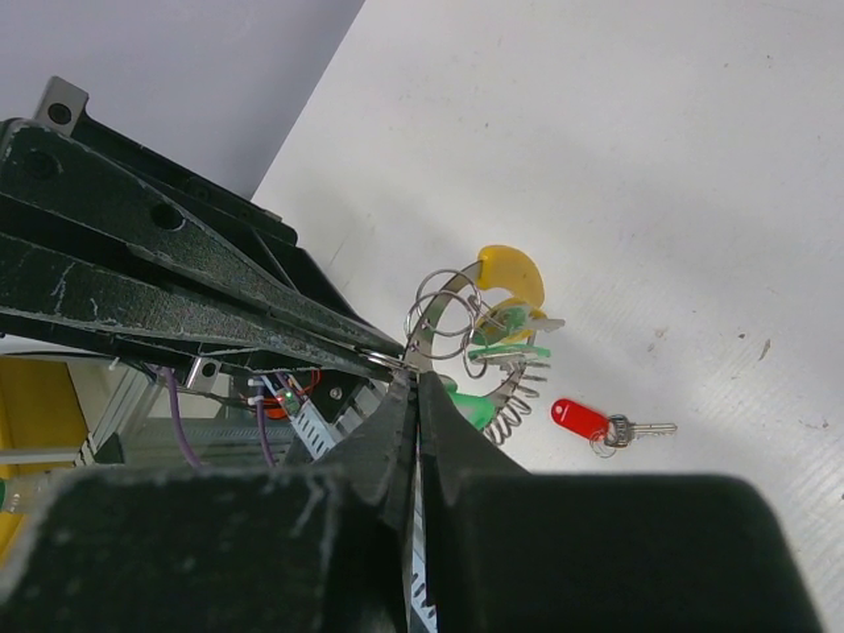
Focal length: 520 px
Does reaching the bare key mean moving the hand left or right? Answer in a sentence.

Relative to the gripper, the bare key is on the right.

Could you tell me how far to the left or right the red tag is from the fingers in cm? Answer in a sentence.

Lining my fingers up with the red tag takes a sideways move of 12.0 cm right.

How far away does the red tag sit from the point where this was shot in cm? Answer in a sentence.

The camera sees the red tag at a depth of 40.9 cm.

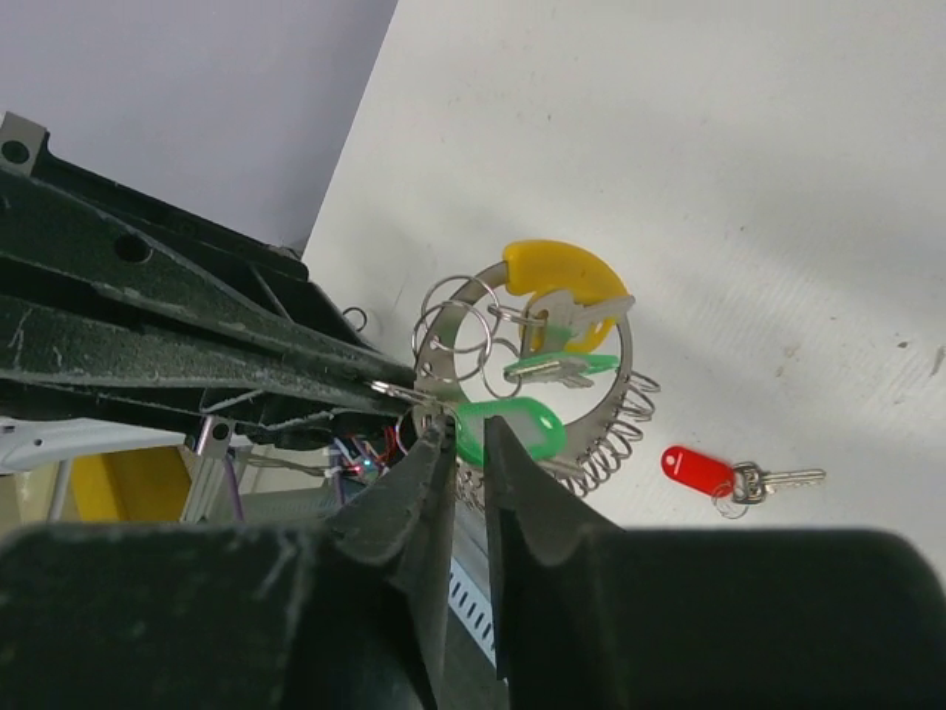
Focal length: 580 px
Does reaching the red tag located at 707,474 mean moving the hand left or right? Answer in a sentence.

Relative to the gripper, the red tag located at 707,474 is on the right.

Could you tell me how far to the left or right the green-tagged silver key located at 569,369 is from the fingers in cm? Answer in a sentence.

Lining my fingers up with the green-tagged silver key located at 569,369 takes a sideways move of 3.2 cm right.

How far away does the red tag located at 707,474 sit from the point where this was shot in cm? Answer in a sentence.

The camera sees the red tag located at 707,474 at a depth of 35.4 cm.

